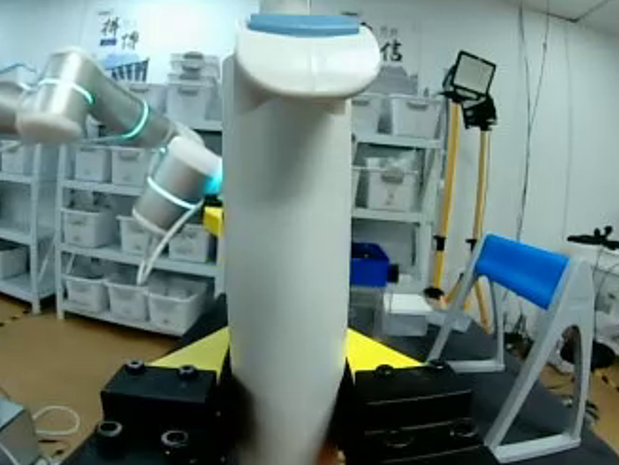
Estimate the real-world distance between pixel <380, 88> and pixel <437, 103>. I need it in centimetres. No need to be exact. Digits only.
63
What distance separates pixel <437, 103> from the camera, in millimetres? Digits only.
2108
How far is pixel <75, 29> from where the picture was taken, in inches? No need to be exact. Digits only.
103
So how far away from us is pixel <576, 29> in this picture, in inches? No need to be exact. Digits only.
99
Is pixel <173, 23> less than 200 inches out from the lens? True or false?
true
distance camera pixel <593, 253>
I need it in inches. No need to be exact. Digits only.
81
